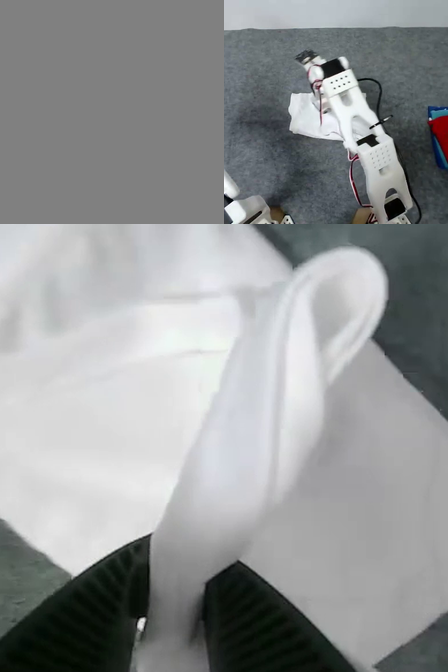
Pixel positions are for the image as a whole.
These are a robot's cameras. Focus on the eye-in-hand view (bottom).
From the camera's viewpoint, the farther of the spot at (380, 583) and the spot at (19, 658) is the spot at (380, 583).
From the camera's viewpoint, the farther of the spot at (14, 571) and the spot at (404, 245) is the spot at (14, 571).
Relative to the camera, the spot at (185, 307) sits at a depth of 0.149m.
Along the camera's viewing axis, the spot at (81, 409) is 0.156m out.
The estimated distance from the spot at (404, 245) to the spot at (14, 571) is 0.170m.
